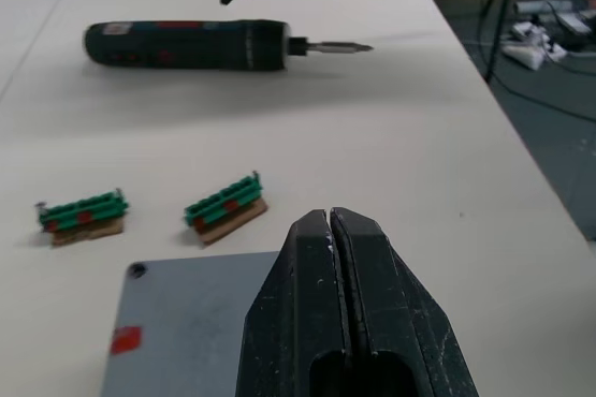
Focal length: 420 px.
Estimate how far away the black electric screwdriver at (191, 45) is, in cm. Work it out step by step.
Real span ≈ 22.9 cm
Edge pixels: (85, 45), (366, 45)
Span in the image = 366 − 85 = 281 px
Distance from the camera = focal length × real span ÷ span in the image = 420 × 22.9 ÷ 281 = 34.2 cm
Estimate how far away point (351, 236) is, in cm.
7.5
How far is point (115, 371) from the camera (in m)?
0.135
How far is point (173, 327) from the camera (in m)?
0.144
